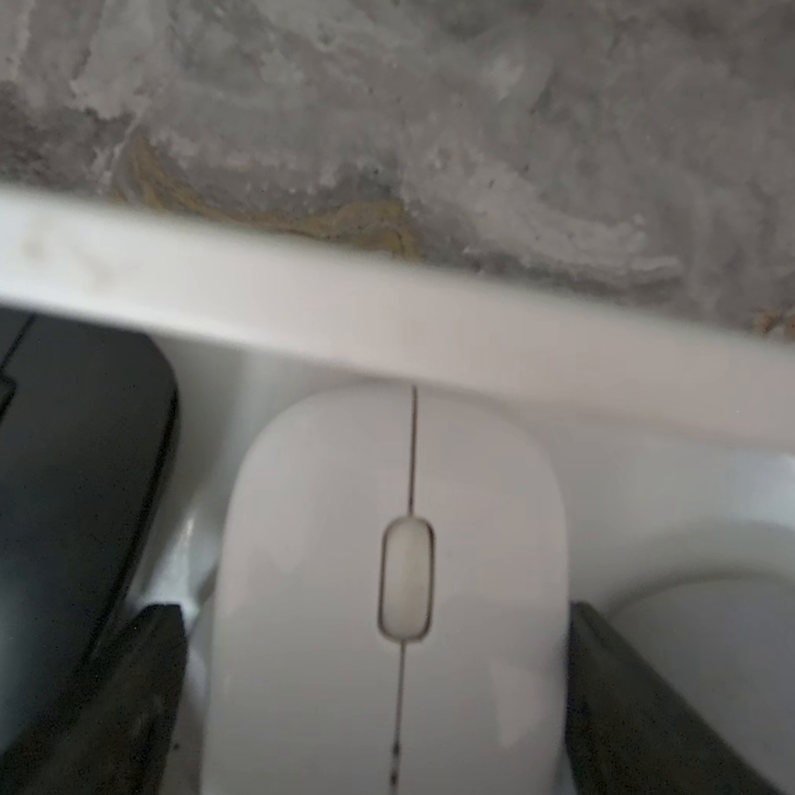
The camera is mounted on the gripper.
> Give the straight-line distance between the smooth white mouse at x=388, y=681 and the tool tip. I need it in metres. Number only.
0.021
